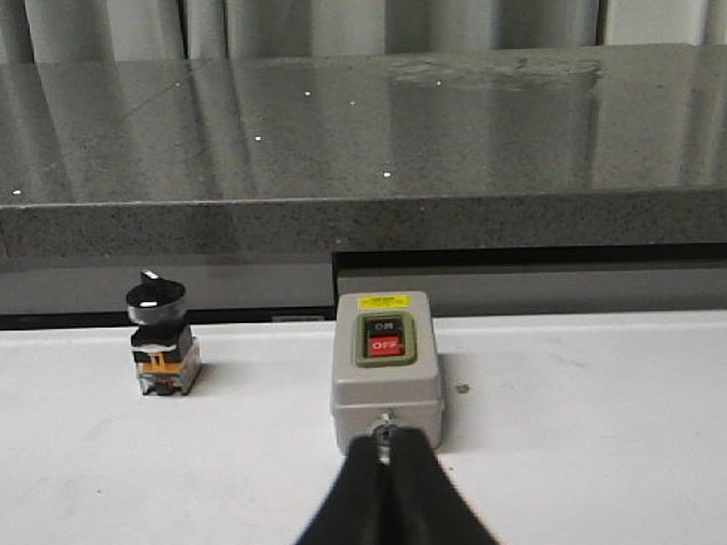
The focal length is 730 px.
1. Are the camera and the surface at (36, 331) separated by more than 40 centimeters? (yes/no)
Yes.
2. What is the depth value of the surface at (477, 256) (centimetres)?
Approx. 52.4 centimeters.
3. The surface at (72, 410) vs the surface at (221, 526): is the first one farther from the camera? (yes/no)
Yes.
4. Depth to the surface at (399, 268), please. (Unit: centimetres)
Approx. 52.6 centimeters.
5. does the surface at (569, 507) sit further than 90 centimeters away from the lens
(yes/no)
No.
